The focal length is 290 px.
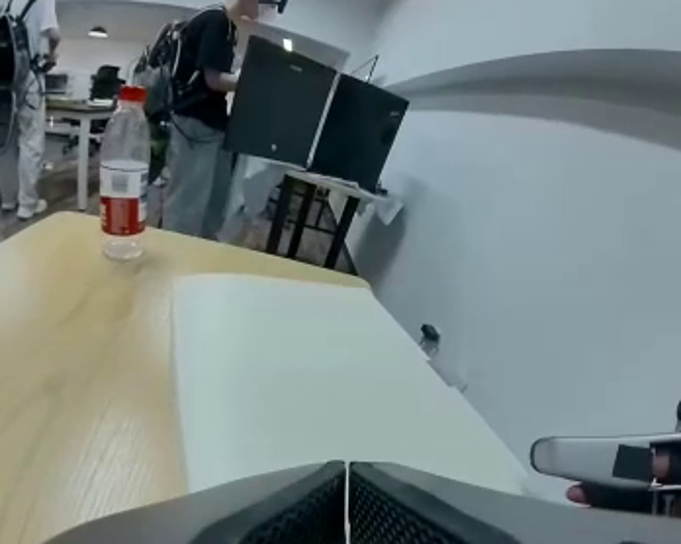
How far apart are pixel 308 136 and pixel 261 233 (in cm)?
126.4

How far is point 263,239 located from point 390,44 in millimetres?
2177

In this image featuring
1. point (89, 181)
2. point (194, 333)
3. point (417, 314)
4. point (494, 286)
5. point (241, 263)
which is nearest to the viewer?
point (194, 333)

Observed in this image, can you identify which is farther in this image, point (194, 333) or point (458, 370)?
point (458, 370)

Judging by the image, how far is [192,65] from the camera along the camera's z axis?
3.645 ft

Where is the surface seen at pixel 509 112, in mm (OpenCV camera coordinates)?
(668, -660, 1047)

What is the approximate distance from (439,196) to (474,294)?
23.81 inches

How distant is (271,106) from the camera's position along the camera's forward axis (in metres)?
1.136

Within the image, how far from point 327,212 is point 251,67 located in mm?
2272

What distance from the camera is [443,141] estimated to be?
4.920 ft

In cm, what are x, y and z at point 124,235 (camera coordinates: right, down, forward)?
(-29.1, -5.7, 35.3)

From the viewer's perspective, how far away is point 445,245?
1273 mm

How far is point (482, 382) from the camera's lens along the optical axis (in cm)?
86.0

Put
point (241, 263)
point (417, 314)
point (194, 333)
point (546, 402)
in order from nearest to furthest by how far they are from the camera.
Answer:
point (194, 333) → point (241, 263) → point (546, 402) → point (417, 314)

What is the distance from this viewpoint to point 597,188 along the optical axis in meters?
0.648

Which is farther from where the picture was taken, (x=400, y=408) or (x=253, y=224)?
(x=253, y=224)

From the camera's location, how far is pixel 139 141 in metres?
0.324

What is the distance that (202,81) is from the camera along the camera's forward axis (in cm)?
115.1

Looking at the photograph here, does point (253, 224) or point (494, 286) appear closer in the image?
point (494, 286)

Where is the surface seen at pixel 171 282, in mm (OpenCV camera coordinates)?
(-224, 10, 363)

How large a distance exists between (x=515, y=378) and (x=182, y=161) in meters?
1.610

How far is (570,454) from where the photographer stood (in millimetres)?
126

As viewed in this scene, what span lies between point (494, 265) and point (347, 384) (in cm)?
92.1
